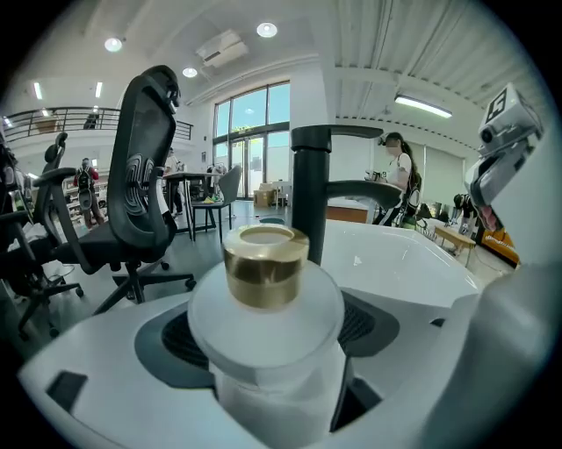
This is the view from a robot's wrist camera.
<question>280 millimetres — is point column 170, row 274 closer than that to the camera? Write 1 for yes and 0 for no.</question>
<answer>0</answer>
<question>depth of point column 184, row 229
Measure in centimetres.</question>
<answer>I'd say 150.4 centimetres.</answer>
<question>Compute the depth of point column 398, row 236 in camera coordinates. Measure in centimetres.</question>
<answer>Its depth is about 32.4 centimetres.</answer>
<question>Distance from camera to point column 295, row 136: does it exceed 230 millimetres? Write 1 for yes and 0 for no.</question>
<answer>0</answer>
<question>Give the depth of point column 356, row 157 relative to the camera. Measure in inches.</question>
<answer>Depth: 116.9 inches.</answer>
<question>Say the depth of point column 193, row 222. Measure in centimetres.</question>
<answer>About 125.6 centimetres.</answer>
